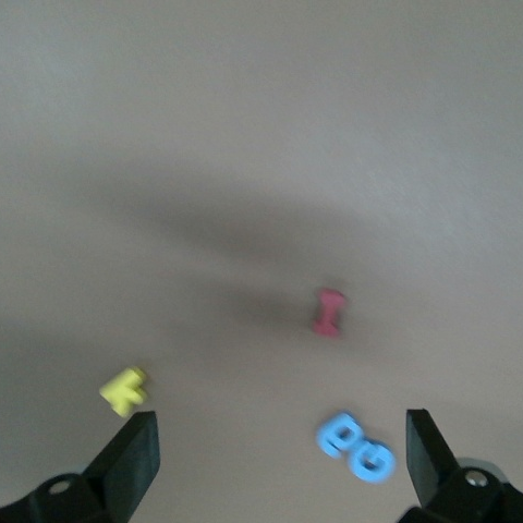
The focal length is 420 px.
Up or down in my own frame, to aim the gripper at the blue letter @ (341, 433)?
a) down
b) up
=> a) down
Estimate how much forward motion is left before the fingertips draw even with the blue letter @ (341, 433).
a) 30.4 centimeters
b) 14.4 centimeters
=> b) 14.4 centimeters
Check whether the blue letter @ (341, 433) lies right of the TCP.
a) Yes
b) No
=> a) Yes
